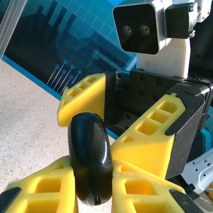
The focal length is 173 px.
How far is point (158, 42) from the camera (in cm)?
13.4
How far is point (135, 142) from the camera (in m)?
0.10
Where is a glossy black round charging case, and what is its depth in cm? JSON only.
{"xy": [89, 155], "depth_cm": 7.4}
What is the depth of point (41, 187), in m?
0.07
